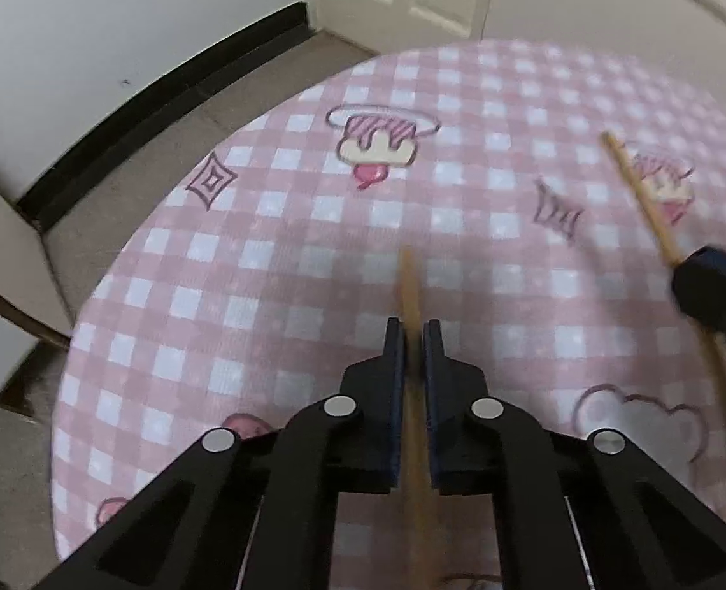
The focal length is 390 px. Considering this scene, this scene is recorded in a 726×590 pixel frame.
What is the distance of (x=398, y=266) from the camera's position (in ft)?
0.47

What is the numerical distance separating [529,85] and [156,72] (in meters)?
1.37

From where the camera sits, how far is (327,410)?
0.08 m

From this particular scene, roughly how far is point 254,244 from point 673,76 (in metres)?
0.31

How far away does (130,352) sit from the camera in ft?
0.43

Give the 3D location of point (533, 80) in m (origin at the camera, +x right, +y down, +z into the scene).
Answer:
(0.096, -0.121, 0.184)

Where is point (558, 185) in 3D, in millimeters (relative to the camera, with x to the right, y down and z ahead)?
(87, -47, 155)

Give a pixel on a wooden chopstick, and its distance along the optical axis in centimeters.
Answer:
[410, 287], 13.9 centimeters

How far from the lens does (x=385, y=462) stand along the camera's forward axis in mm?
74

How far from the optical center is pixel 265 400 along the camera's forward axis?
12.6 centimetres

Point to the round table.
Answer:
(259, 300)

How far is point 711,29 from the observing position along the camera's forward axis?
20.0 cm

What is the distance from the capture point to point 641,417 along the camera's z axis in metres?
0.11

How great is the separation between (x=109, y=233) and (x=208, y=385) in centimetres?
113.5

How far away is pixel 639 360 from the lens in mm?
122

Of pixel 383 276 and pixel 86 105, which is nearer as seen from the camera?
pixel 383 276

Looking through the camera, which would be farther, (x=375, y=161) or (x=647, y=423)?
(x=375, y=161)

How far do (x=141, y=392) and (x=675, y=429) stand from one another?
0.20 metres

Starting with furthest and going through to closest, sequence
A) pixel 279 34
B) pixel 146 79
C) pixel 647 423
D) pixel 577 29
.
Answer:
pixel 279 34 > pixel 146 79 > pixel 577 29 > pixel 647 423
